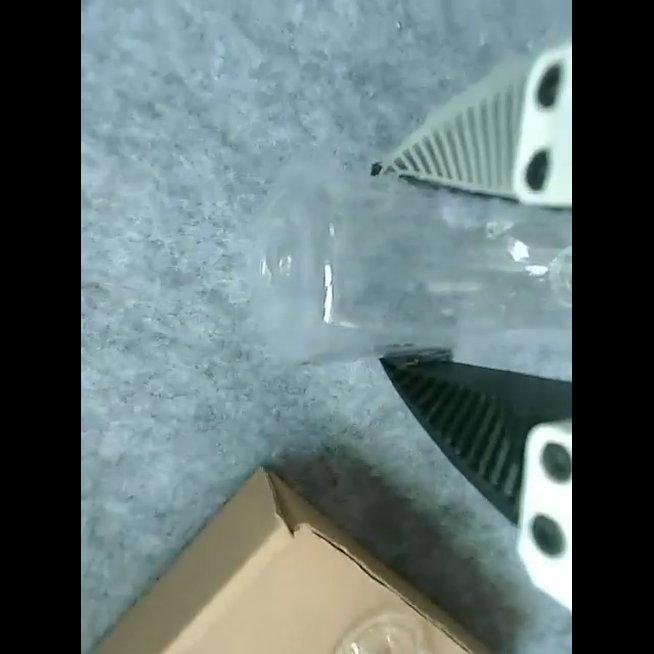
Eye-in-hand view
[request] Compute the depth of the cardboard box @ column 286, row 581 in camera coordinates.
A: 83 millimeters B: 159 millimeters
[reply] B
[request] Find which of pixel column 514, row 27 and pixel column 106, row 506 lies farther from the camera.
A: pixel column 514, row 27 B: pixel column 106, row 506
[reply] A
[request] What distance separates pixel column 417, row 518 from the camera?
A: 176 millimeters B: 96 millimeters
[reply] A
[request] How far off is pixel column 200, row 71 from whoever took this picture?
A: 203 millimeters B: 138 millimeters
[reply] B
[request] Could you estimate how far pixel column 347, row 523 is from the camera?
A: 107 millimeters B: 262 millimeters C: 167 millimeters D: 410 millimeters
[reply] C
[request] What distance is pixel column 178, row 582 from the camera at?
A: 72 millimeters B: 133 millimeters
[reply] B
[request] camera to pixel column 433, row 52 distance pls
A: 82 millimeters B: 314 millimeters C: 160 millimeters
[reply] C
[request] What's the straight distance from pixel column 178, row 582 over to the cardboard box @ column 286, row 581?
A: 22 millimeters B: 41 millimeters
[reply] B
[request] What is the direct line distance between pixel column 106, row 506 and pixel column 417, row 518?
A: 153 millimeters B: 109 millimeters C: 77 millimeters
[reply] B
